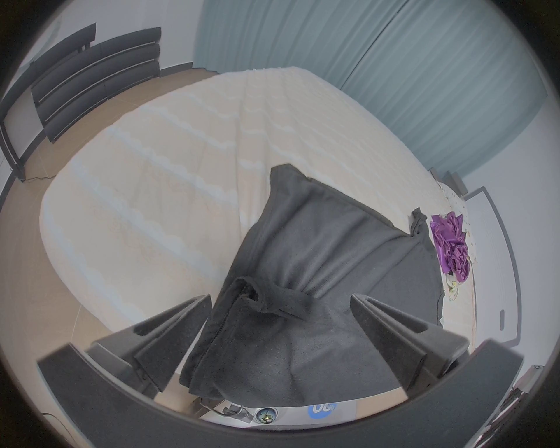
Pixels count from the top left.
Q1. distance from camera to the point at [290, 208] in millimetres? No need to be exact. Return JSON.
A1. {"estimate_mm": 185}

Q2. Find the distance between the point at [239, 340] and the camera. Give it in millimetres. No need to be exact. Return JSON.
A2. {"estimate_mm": 110}

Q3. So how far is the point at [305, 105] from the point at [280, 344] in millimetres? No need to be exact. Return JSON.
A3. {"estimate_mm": 557}

